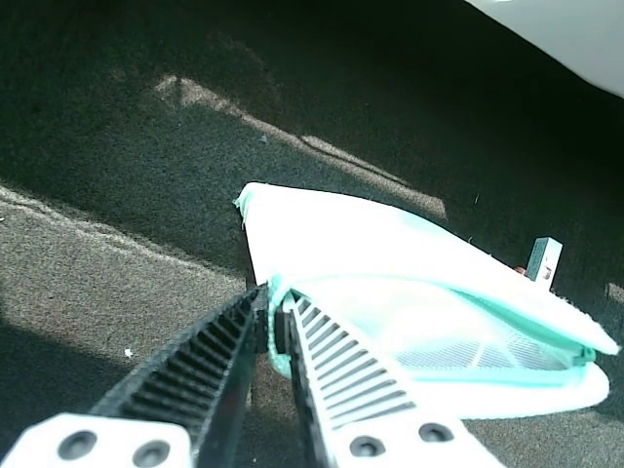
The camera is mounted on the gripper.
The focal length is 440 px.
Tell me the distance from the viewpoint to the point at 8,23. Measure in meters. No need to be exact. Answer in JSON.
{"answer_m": 0.29}
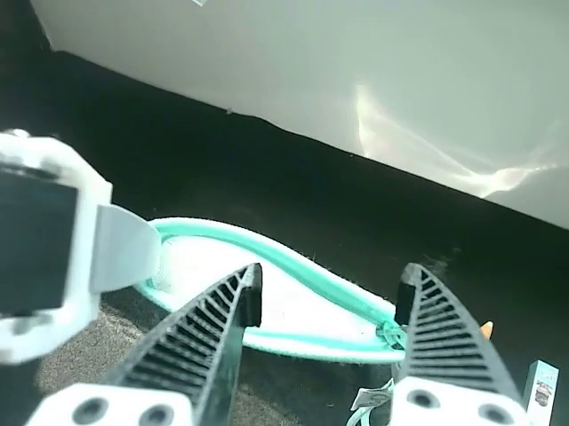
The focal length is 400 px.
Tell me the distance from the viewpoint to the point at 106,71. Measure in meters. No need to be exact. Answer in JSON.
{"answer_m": 0.62}
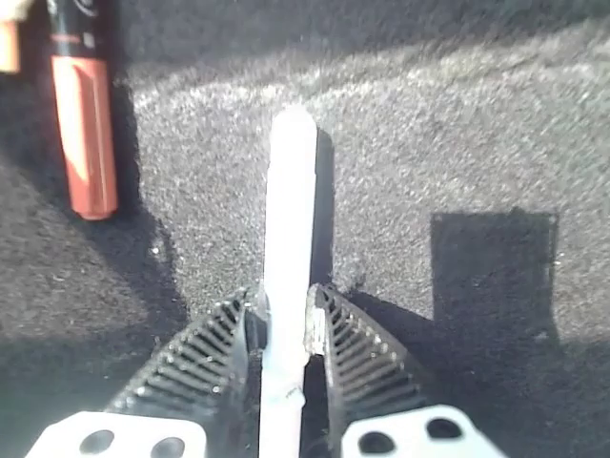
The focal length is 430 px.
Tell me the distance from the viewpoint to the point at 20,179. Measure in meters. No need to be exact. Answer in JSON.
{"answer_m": 0.13}
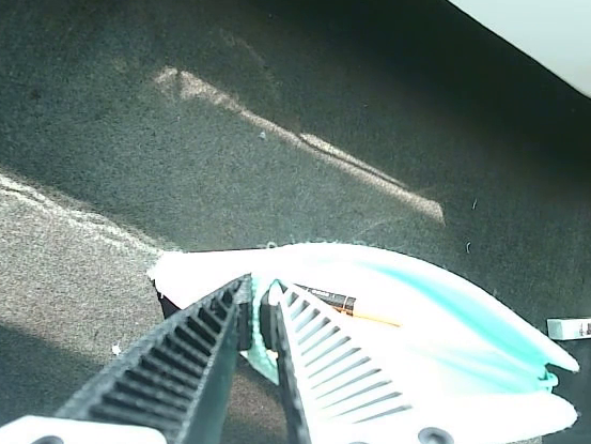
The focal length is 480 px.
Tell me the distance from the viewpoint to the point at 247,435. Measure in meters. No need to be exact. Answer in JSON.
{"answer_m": 0.30}
